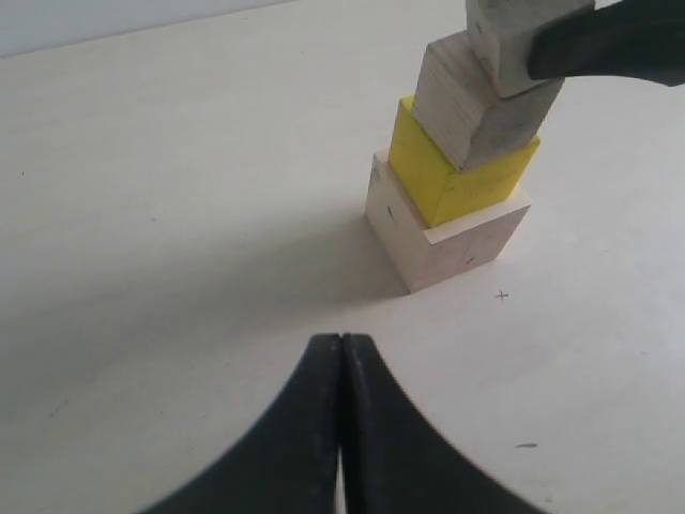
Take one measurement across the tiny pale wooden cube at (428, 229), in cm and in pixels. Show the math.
Real size ≈ 10.6 cm
Opposite edges: (366, 212), (501, 249)
Size in the image = √((501 - 366)² + (249 - 212)²) = 140 px
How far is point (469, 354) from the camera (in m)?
0.376
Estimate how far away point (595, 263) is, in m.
0.419
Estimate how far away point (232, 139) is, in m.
0.469
